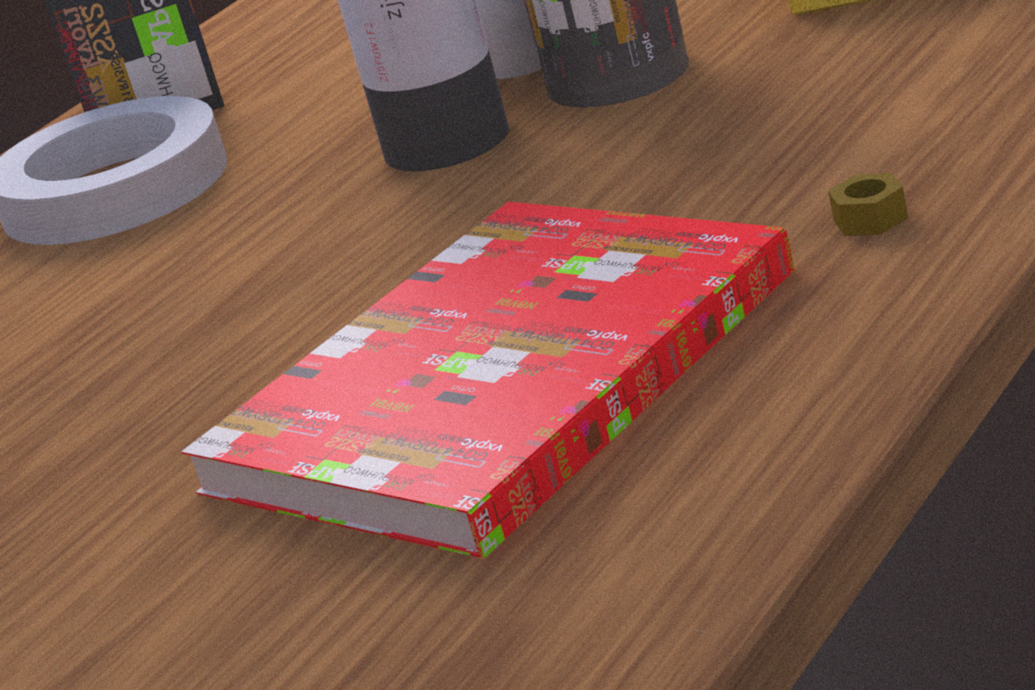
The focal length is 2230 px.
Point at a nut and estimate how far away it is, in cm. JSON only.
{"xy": [868, 204], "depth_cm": 84.4}
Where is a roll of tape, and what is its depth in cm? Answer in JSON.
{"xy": [117, 188], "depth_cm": 103.0}
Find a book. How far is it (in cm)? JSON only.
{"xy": [491, 373], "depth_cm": 78.5}
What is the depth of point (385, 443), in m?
0.76
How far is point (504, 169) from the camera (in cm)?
99.4
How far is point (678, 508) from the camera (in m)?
0.71
